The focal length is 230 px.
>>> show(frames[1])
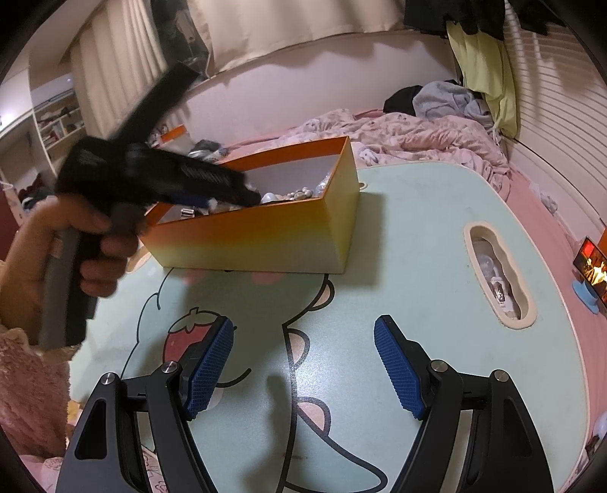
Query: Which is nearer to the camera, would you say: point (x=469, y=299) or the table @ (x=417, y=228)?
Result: Point (x=469, y=299).
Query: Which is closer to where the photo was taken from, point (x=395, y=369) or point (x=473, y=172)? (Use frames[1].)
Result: Point (x=395, y=369).
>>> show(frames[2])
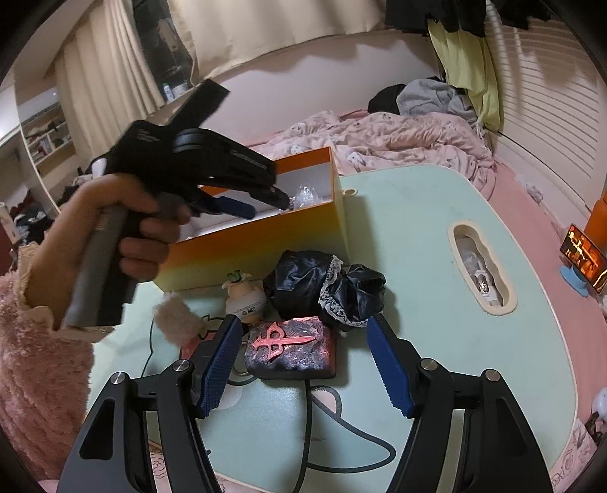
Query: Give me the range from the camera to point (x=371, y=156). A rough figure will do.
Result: About 587mm.
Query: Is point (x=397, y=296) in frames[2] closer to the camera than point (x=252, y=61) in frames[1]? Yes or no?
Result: Yes.
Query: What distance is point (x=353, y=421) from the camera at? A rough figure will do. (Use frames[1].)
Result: About 107mm.
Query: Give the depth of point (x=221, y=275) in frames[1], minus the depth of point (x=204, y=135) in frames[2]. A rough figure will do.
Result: 99mm.
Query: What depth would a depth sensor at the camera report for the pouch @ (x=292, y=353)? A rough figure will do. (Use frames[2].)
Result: About 143mm.
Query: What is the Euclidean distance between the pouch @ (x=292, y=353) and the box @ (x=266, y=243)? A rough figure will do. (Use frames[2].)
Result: About 98mm.
